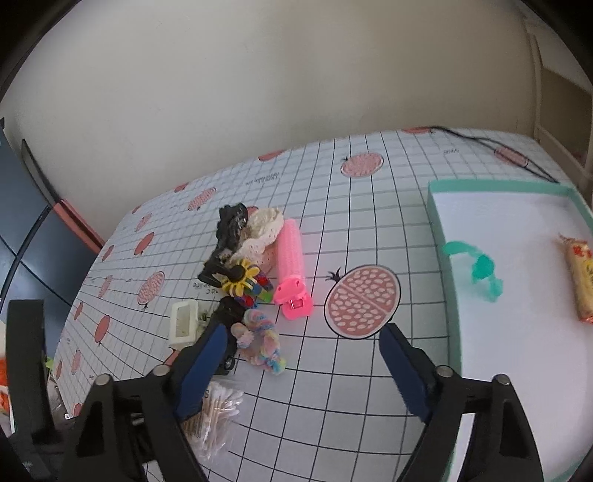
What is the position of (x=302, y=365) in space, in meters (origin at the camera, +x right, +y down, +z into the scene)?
(0.002, 0.081, 0.164)

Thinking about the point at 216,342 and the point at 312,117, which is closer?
the point at 216,342

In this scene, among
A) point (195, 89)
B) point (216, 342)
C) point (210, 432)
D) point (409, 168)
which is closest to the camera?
point (216, 342)

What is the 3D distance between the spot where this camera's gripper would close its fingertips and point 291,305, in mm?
61

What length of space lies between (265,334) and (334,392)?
0.216 feet

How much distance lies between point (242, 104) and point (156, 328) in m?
0.48

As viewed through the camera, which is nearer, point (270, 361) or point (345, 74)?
point (270, 361)

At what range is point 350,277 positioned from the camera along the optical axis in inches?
7.80

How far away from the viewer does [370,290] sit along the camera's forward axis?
0.18 m

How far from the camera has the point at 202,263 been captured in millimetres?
289

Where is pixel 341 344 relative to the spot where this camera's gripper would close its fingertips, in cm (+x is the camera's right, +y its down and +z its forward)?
(3.0, 2.7, 3.5)

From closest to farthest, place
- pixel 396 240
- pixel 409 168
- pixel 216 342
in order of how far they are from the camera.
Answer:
pixel 216 342 → pixel 396 240 → pixel 409 168

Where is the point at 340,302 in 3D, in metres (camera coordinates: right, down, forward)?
(0.033, 0.035, 0.187)

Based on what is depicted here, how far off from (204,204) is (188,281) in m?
0.19

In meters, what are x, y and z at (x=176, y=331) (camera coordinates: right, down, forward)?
(-0.123, 0.070, 0.193)

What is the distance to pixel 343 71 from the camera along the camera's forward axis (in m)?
0.32

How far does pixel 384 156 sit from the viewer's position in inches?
11.63

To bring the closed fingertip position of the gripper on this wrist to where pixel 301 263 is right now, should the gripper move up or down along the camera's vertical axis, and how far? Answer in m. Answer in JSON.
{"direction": "up", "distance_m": 0.034}

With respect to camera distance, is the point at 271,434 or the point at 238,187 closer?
the point at 271,434

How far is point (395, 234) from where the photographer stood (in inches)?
8.19

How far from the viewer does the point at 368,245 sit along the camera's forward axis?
0.21 meters

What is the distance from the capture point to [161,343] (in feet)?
0.75

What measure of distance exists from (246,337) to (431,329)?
0.14 meters

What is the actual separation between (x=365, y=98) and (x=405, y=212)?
0.31 m

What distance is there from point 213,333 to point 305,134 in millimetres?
486

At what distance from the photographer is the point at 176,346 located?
18.7 cm

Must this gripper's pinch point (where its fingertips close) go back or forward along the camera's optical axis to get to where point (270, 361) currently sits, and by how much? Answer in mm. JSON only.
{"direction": "forward", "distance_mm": 30}
